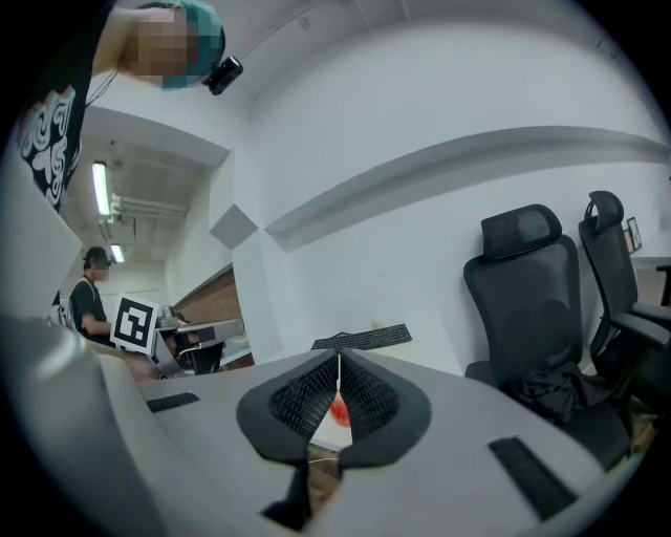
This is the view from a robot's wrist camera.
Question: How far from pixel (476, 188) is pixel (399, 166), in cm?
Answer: 37

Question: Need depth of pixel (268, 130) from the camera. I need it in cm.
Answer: 93

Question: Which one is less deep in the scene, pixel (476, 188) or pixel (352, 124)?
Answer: pixel (476, 188)

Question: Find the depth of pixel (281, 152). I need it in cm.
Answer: 86

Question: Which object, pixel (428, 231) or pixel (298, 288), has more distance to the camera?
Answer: pixel (298, 288)

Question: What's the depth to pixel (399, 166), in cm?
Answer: 61

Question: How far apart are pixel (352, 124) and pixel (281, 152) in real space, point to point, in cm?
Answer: 50

